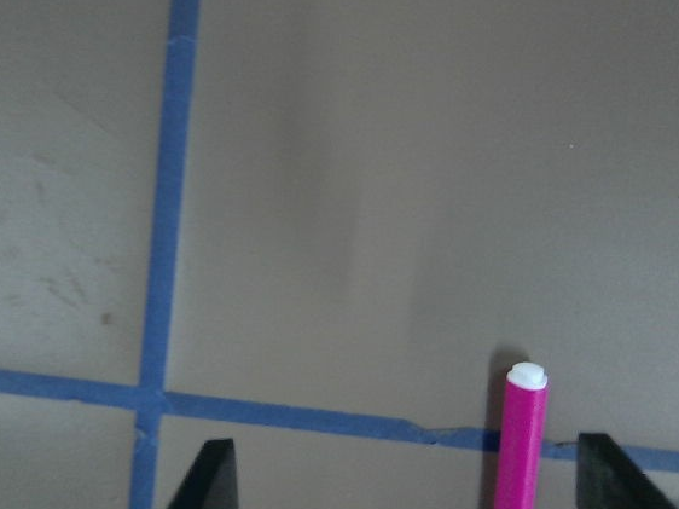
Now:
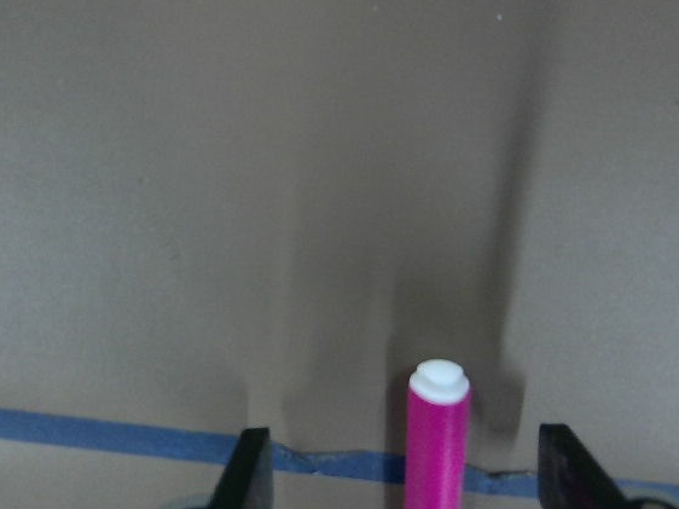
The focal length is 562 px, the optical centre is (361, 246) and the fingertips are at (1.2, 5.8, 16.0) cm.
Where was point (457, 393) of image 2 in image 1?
[541, 383]
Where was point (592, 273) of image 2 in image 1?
[625, 304]
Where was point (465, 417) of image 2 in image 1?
[545, 400]
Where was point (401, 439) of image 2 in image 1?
[498, 416]
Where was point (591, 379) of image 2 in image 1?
[624, 375]
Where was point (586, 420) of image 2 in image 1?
[621, 404]
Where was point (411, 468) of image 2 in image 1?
[504, 441]
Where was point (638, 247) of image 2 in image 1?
[654, 287]
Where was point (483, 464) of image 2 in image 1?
[552, 436]
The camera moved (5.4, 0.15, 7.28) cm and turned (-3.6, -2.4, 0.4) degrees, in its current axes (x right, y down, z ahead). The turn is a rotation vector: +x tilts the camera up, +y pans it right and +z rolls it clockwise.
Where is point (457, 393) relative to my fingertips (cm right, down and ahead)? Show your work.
In image 1: (541, 383)
Lens distortion: small
Corrected for the turn = (541, 383) rotated by (3.6, 2.4, -0.4) degrees = (566, 346)
Disparity in x = 566 - 457 = 109 px
Pixels from centre = 566 - 361 = 205 px
Depth = (focal length * move right - pixels from centre * move ahead) / disparity = (562 * 5.4 - 205 * 7.28) / 109 = (3034.8 - 1492.4) / 109 = 1542.4 / 109 = 14.2 cm
Right of the camera = (x - centre x) * depth / focal length = (457 - 361) * 14.2 / 562 = 2.4 cm
Down from the camera = (y - centre y) * depth / focal length = (393 - 246) * 14.2 / 562 = 3.7 cm
Offset = (right, down, depth) - fingertips = (2.4, 3.7, 14.2) - (1.2, 5.8, 16.0) = (1.2, -2.1, -1.8) cm
Is that point where the fingertips would close? no
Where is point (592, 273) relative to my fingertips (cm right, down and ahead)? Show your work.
In image 1: (625, 304)
Lens distortion: small
Corrected for the turn = (625, 304) rotated by (3.6, 2.4, -0.4) degrees = (653, 267)
Disparity in x = 653 - 592 = 61 px
Pixels from centre = 653 - 361 = 292 px
Depth = (focal length * move right - pixels from centre * move ahead) / disparity = (562 * 5.4 - 292 * 7.28) / 61 = (3034.8 - 2125.76) / 61 = 909.04 / 61 = 14.9 cm
Right of the camera = (x - centre x) * depth / focal length = (592 - 361) * 14.9 / 562 = 6.1 cm
Down from the camera = (y - centre y) * depth / focal length = (273 - 246) * 14.9 / 562 = 0.7 cm
Offset = (right, down, depth) - fingertips = (6.1, 0.7, 14.9) - (1.2, 5.8, 16.0) = (4.9, -5.1, -1.1) cm
Is that point where the fingertips would close? no
